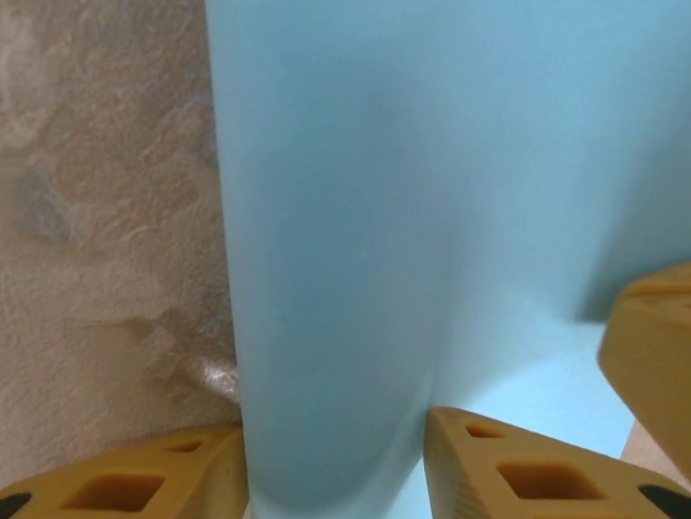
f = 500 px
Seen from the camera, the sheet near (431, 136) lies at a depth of 0.072 m.
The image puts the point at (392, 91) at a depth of 0.067 m.
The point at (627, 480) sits 0.066 m from the camera.
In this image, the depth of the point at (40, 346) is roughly 0.071 m.
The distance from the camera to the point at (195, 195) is 0.067 m.
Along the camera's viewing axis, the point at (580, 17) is 0.071 m out.
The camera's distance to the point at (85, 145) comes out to 0.060 m.
